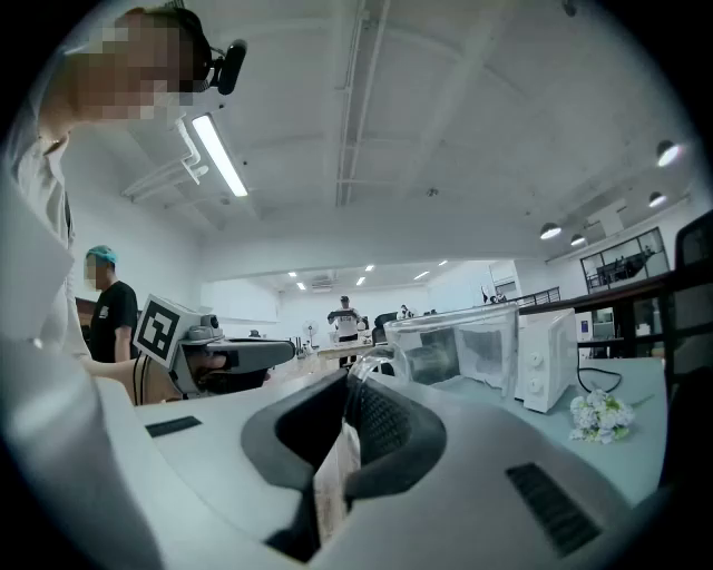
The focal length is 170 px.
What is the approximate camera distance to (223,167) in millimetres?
1367

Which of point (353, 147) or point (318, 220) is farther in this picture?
point (318, 220)

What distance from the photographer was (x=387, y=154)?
2325mm

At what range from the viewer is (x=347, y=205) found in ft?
10.664

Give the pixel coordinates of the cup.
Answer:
(457, 350)

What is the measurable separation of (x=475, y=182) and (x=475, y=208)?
947 millimetres

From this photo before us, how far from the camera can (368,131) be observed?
1.924 metres

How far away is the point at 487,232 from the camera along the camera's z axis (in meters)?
3.581

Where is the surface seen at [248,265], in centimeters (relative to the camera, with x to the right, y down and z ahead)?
(-199.5, -35.0, 285.2)

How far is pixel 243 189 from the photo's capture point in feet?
5.772

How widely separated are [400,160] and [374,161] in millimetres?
451

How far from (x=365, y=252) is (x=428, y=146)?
213.0 centimetres

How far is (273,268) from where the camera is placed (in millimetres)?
2898

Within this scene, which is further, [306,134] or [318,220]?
[318,220]

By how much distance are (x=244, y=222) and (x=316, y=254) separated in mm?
1725

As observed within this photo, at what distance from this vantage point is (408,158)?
242.6 centimetres

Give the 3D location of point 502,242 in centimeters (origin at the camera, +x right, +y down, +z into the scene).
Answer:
(401.4, -114.4, 364.9)
